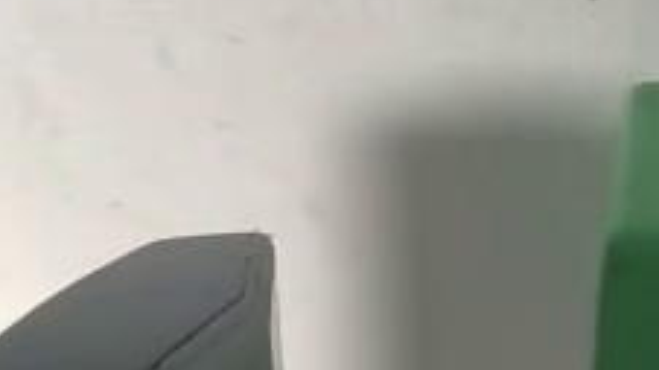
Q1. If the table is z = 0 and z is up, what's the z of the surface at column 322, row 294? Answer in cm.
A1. 0.0 cm

